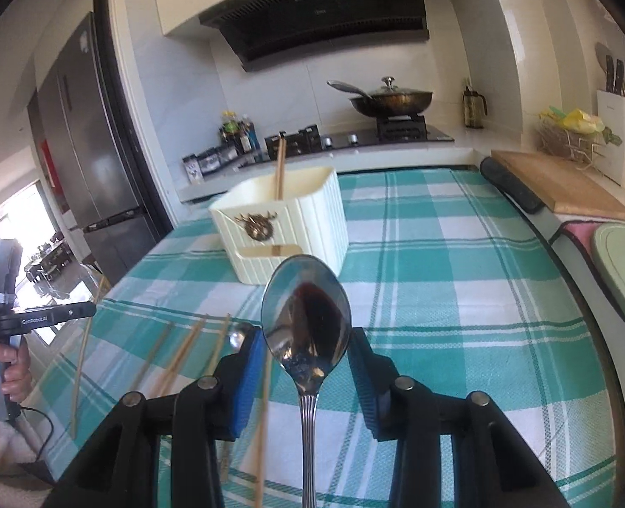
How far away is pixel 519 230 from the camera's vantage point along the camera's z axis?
1.097 feet

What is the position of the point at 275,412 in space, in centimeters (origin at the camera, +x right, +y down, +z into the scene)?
(-3.3, 14.3, 20.3)

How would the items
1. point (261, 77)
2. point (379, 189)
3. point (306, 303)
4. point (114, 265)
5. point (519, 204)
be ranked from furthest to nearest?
point (114, 265) > point (261, 77) > point (379, 189) > point (519, 204) > point (306, 303)

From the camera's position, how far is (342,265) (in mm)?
371

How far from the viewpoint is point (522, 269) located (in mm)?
267

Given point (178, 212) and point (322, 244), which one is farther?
point (178, 212)

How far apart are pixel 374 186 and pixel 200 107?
95.0 centimetres

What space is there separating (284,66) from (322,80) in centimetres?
21.1

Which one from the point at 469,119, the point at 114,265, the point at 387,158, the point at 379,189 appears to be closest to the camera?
the point at 379,189

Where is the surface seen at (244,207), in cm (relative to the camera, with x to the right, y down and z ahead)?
(-8.1, -5.6, 30.2)

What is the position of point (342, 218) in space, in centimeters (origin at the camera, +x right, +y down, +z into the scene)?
(4.3, -5.3, 37.9)

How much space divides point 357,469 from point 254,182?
40.9 centimetres

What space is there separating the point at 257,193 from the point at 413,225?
0.268m

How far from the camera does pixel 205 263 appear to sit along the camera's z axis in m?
0.470

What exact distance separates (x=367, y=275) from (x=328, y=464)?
23.8 centimetres

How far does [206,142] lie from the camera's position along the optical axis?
1068 millimetres

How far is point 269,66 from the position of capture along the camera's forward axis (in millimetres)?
1061

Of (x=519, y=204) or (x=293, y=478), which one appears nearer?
(x=293, y=478)

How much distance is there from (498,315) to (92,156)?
1461 mm

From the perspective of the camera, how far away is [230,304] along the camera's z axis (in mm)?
351

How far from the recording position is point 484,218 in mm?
389

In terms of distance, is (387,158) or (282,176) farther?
(387,158)

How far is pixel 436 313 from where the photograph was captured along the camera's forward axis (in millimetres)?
258
